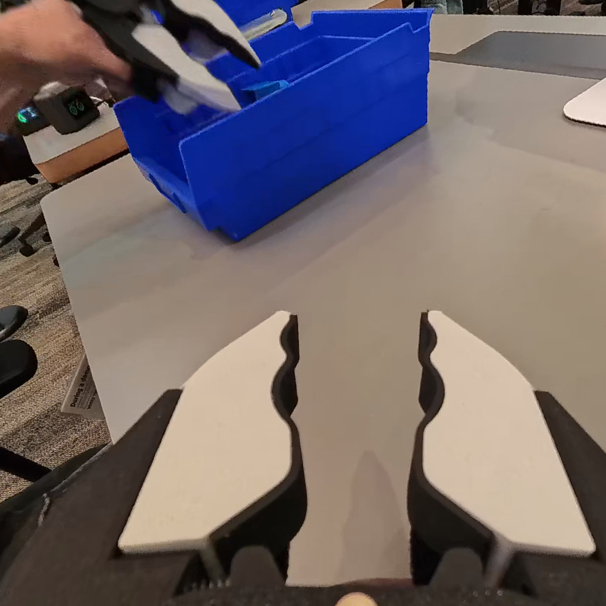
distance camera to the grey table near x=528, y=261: 26.6 centimetres
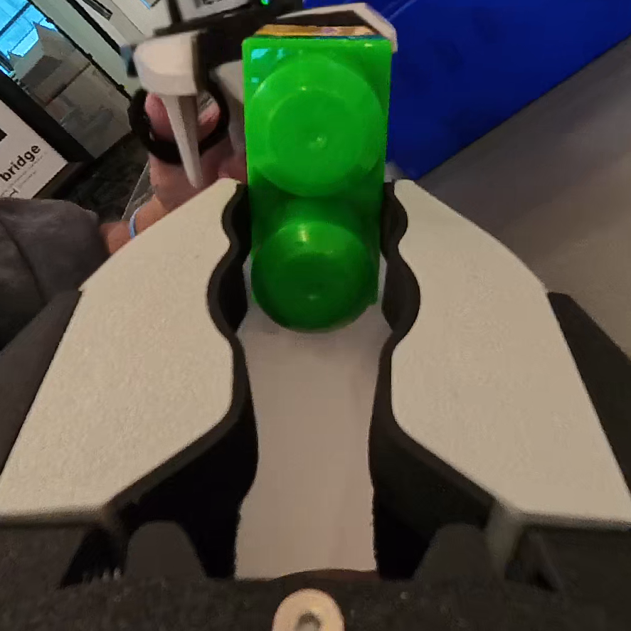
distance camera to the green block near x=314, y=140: 10.9 centimetres
